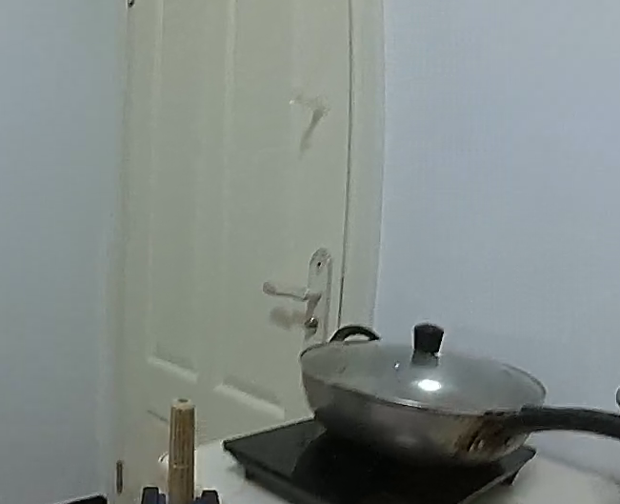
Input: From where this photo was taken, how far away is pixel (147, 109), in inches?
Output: about 62.7 in
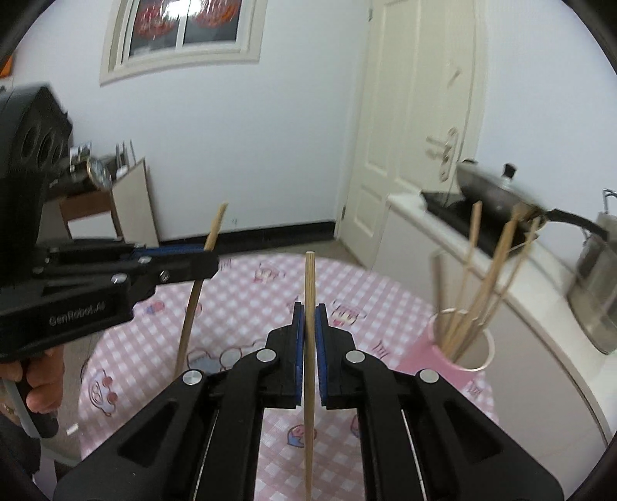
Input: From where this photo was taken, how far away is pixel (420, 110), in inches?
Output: about 36.1 in
